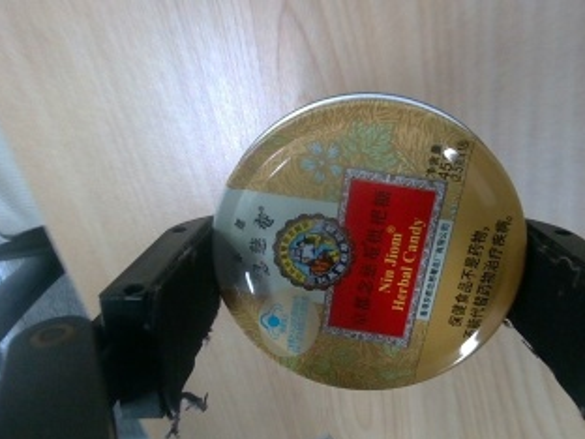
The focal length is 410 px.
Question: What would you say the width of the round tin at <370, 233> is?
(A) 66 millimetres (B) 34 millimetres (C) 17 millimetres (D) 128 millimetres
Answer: A

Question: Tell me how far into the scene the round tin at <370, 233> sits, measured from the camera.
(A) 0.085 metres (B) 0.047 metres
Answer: A

